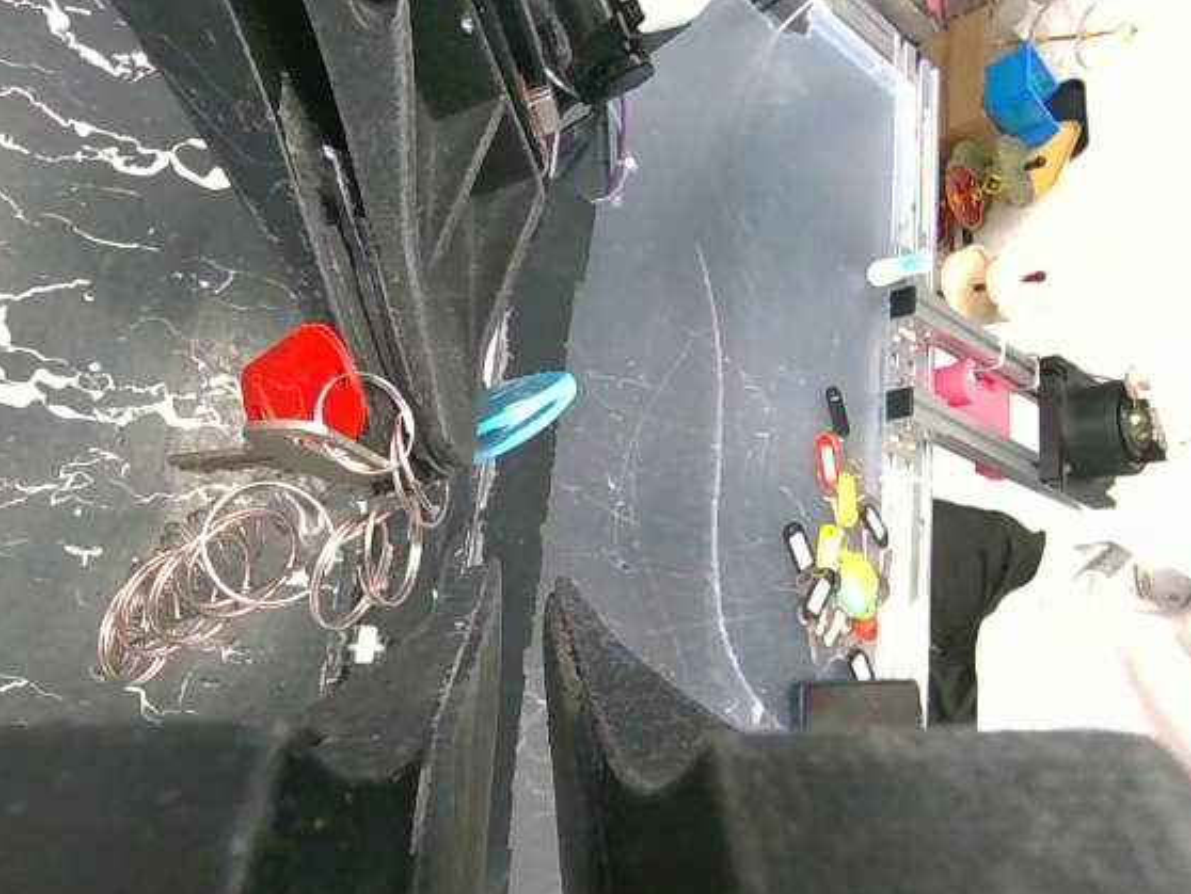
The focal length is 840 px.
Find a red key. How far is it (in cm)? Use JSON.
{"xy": [310, 363], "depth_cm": 14.5}
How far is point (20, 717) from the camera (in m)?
0.376
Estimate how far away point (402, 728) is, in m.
0.079
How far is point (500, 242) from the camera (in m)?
0.184
